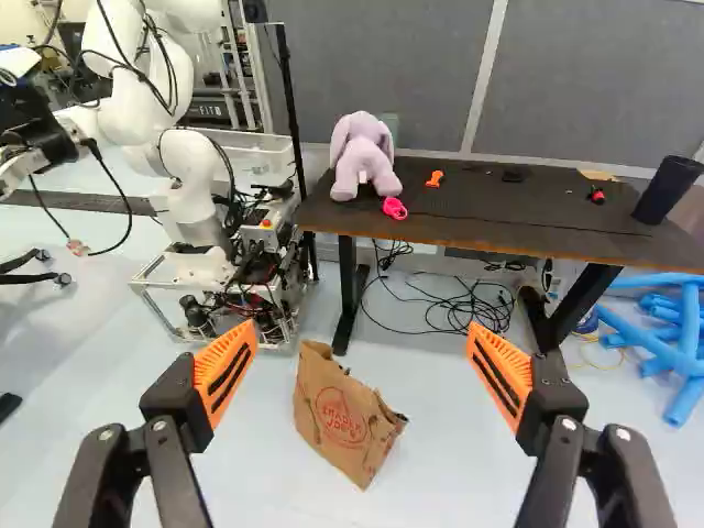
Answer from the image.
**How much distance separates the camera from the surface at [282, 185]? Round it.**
104 centimetres.

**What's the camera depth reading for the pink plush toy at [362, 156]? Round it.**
73 centimetres.

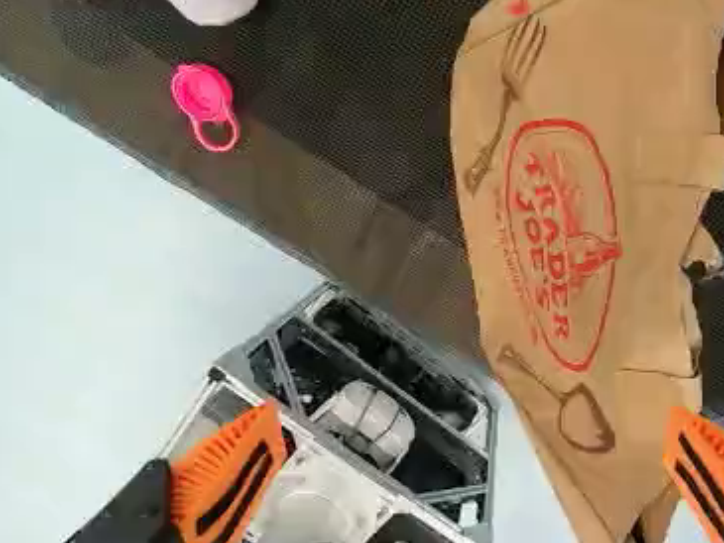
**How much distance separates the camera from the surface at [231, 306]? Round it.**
143 centimetres.

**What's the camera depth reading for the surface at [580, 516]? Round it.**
26 centimetres.

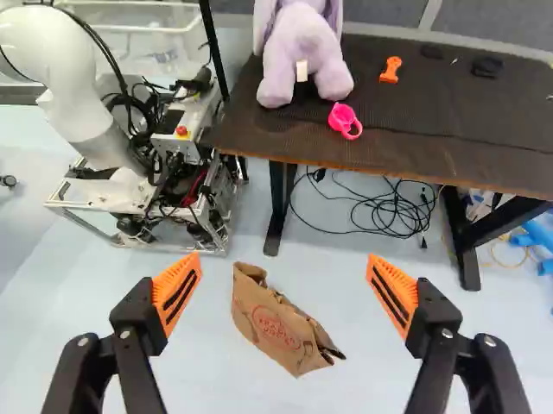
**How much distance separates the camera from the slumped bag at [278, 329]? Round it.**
65 centimetres.

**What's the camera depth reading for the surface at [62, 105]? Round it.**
36 centimetres.

